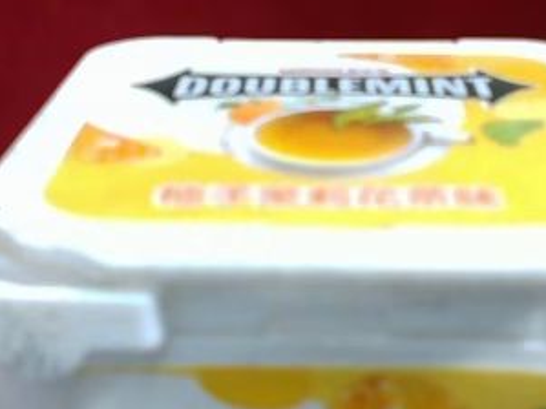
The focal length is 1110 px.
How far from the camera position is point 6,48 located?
39.2 cm

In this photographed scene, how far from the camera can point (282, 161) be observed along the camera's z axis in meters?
0.08

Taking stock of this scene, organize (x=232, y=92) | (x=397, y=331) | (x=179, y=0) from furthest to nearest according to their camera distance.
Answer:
(x=179, y=0), (x=232, y=92), (x=397, y=331)

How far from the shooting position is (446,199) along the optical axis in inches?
2.82

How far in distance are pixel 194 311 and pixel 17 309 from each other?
0.01m

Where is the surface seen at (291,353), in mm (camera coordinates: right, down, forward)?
(1, 9, 66)

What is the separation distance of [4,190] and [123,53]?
0.110ft

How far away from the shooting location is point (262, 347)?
2.60 inches

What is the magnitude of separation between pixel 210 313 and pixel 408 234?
0.50 inches

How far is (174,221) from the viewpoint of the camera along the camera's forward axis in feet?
0.23

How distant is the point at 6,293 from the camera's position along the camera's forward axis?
0.07 meters

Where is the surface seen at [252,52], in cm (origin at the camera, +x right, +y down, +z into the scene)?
(-0.2, -1.4, 10.4)

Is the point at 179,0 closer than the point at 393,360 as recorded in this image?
No

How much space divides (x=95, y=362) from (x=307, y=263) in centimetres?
1.4

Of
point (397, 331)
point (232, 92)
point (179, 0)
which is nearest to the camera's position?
point (397, 331)

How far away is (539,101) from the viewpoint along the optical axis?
0.296ft

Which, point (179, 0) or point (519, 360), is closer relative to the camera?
point (519, 360)

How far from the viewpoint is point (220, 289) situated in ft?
0.21

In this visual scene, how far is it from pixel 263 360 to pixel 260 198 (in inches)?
0.45

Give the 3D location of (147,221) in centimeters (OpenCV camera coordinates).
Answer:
(-0.8, 0.1, 6.9)

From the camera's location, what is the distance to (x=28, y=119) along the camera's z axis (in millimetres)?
386

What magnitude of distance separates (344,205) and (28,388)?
2.3 cm
